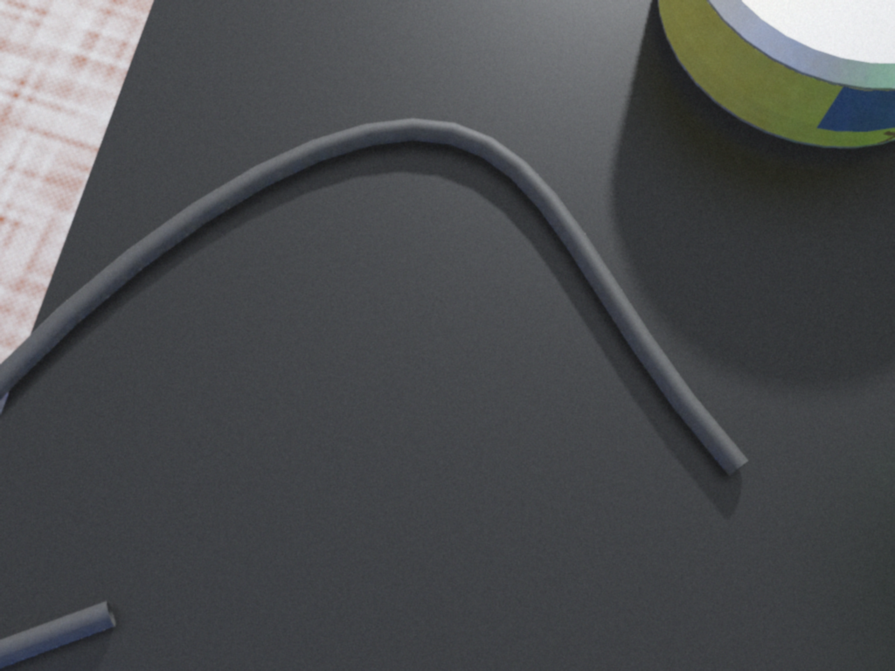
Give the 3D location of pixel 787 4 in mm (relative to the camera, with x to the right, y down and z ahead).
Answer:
(78, -76, 276)

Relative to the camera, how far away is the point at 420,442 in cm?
27.0

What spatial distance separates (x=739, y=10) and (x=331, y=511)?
14.7 centimetres

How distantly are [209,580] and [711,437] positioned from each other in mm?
114

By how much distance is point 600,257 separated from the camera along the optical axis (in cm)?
28.9

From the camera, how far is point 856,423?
277 millimetres

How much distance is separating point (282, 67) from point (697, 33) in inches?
4.06

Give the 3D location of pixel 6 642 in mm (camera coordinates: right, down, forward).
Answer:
(-90, 63, 245)

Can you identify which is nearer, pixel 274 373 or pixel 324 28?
pixel 274 373

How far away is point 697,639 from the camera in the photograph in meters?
0.258

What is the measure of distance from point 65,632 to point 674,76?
0.646 feet

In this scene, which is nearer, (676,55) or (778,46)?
(778,46)

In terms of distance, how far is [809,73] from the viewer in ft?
0.900

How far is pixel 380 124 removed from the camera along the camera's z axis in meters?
0.293

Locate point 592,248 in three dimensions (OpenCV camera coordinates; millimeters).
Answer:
(34, -21, 284)

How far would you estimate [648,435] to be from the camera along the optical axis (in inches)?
10.77

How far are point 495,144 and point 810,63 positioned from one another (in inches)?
2.96

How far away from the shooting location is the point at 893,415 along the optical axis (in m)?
0.279

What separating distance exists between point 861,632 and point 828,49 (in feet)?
0.425

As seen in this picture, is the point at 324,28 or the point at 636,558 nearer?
the point at 636,558

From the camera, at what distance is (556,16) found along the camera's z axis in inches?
12.36
